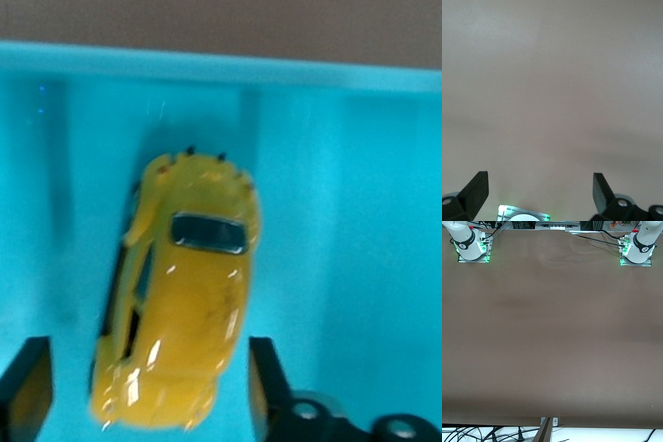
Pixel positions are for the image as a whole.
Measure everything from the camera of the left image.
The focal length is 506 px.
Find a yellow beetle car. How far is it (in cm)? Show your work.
Pixel: (179, 295)
Opposite edges: (147, 427), (213, 156)
Apparent size = √((213 - 147)² + (427 - 156)²) = 279 px
Real size ≈ 9.4 cm
Depth = focal length · real size / apparent size = 506 · 9.4 / 279 = 17.0 cm
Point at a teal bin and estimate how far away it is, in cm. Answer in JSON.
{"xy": [411, 244], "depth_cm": 21.5}
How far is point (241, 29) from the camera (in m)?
0.18
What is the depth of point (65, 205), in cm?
17.6
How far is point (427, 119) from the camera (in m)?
0.20
